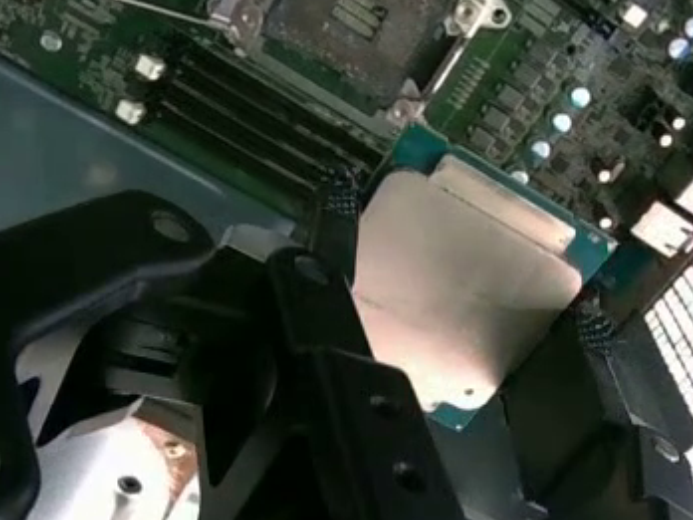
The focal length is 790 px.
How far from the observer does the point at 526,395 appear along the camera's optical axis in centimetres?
14.6

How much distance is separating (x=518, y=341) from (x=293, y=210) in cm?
21.9

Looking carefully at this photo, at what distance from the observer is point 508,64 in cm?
32.3

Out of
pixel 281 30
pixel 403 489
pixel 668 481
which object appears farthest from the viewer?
pixel 281 30

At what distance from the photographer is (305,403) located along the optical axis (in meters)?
0.085

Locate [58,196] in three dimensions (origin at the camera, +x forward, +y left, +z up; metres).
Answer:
(0.348, 0.122, 0.026)

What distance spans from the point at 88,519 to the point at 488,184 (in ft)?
1.088

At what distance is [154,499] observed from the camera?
43.6 centimetres

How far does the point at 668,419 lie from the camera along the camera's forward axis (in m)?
0.279

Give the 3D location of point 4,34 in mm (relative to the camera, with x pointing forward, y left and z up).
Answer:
(331, 136, 89)

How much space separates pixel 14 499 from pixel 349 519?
0.093 ft

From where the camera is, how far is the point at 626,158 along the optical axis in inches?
13.25

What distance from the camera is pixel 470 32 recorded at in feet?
1.033

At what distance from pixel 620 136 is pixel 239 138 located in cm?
16.0

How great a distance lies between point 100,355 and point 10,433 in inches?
1.35

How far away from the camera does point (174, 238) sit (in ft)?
0.345

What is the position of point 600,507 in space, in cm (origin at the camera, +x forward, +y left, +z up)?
(10.7, -3.6, -3.5)

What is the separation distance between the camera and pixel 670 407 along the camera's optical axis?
0.282m

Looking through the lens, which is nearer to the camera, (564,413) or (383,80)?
(564,413)

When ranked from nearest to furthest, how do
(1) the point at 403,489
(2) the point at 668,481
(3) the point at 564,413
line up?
(1) the point at 403,489 → (2) the point at 668,481 → (3) the point at 564,413

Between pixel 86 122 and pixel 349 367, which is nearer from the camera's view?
pixel 349 367

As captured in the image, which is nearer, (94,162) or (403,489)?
(403,489)
